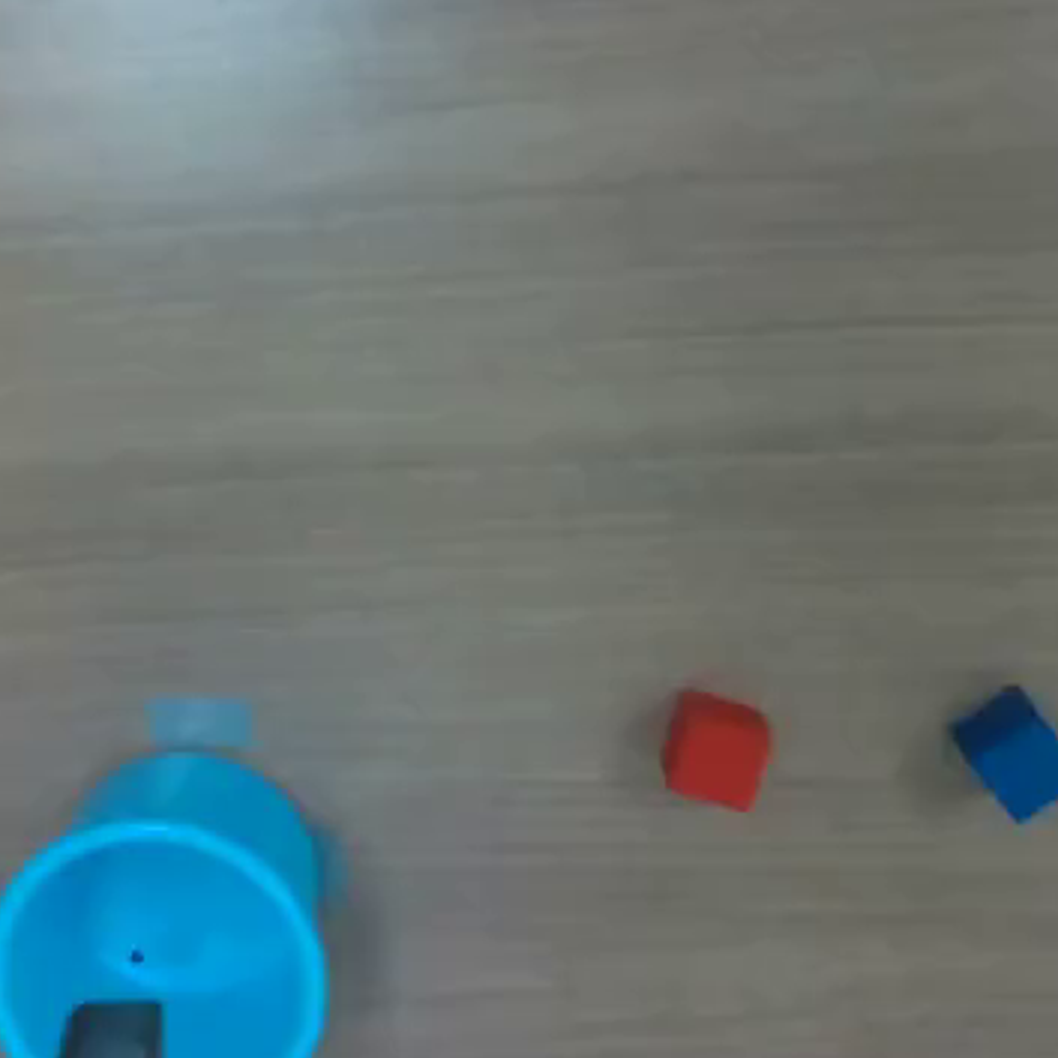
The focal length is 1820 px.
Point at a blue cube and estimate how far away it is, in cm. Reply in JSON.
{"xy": [1020, 753], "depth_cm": 54.1}
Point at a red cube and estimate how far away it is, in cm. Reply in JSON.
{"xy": [714, 747], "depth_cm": 54.9}
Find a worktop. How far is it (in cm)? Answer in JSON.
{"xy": [552, 283], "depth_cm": 54.9}
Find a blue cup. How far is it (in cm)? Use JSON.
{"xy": [157, 960], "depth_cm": 60.0}
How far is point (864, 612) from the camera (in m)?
0.56
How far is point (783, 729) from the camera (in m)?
0.57
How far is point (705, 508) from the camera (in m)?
0.56
